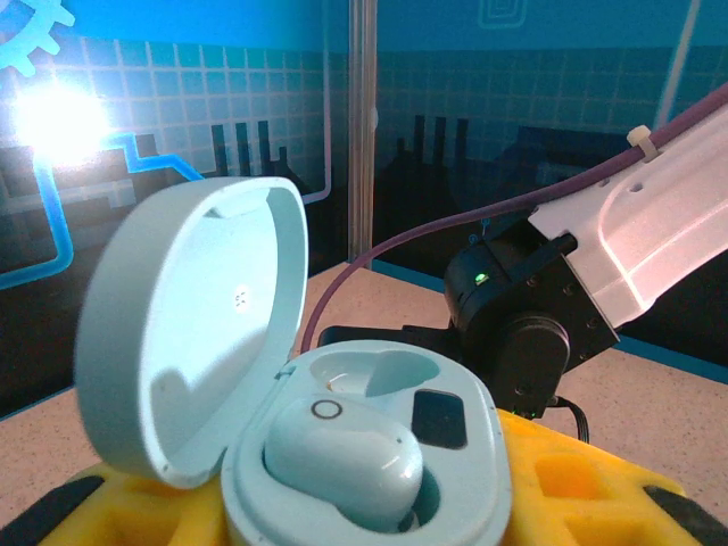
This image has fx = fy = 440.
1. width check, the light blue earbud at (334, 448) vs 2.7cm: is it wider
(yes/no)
no
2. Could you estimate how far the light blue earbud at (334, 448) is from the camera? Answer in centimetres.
I'd say 5.6cm.
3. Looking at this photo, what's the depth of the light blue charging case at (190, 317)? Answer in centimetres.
Estimated at 6.6cm.
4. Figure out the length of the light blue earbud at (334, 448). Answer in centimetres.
2.1cm.
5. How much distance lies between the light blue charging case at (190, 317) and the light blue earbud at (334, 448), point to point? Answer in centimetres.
About 2.9cm.
